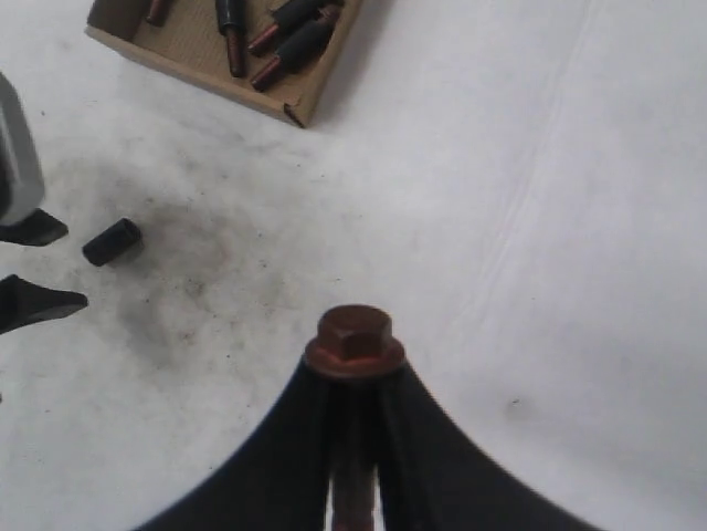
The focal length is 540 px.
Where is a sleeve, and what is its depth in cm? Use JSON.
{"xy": [111, 240], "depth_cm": 35.8}
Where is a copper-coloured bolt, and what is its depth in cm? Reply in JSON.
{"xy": [355, 342], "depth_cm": 10.1}
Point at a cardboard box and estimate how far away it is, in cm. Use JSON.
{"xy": [199, 75], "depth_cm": 33.8}
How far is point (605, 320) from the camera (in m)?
0.311
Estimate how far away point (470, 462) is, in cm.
7.5
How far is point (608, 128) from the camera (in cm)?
32.4
